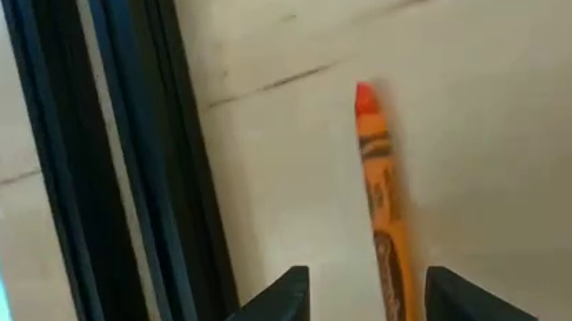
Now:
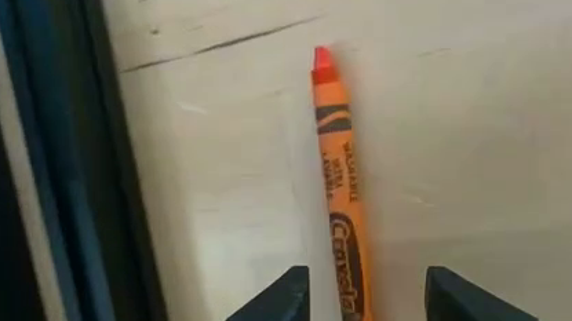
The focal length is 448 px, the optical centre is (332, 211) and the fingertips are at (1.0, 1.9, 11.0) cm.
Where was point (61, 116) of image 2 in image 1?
[153, 151]
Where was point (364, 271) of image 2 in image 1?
[406, 284]
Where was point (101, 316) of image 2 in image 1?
out of view
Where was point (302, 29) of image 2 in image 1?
[346, 66]
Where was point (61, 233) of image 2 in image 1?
[155, 251]
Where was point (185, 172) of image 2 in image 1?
[253, 195]
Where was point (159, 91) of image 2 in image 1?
[230, 125]
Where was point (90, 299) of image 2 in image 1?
[179, 306]
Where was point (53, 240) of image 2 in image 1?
[150, 258]
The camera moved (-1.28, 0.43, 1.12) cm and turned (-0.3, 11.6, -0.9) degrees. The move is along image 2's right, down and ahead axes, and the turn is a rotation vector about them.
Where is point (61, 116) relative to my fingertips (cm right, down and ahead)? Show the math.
Same point in image 1: (153, 151)
Lens distortion: small, but there's too little parallax to triangulate reliably
Depth ≈ 12.1 cm
Right of the camera = (x − centre x) × depth ÷ focal length = (61 − 332) × 12.1 ÷ 448 = -7.3 cm
Down from the camera = (y − centre y) × depth ÷ focal length = (116 − 211) × 12.1 ÷ 448 = -2.6 cm
From the fingertips = (right, down, depth) − fingertips = (-7.3, -2.6, 12.1) − (1.0, 1.9, 11.0) = (-8.3, -4.5, 1.1) cm
Between the fingers? no
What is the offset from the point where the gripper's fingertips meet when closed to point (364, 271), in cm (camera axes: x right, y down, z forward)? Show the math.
Same point in image 1: (406, 284)
Lens distortion: small
With the camera's turn undone = (406, 284) rotated by (0.3, -11.6, 0.9) degrees = (313, 281)
Parallax in x = 313 − 364 = -51 px
Pixels from centre = 313 − 332 = -19 px
Depth = (focal length × move right − pixels from centre × move ahead) ÷ parallax = (448 × (-1.28) − (-19) × 1.12) ÷ (-51) = (-573.44 − (-21.28)) ÷ (-51) = -552.16 ÷ (-51) = 10.8 cm
Right of the camera = (x − centre x) × depth ÷ focal length = (364 − 332) × 10.8 ÷ 448 = 0.8 cm
Down from the camera = (y − centre y) × depth ÷ focal length = (271 − 211) × 10.8 ÷ 448 = 1.4 cm
From the fingertips = (right, down, depth) − fingertips = (0.8, 1.4, 10.8) − (1.0, 1.9, 11.0) = (-0.2, -0.5, -0.2) cm
Between the fingers? yes
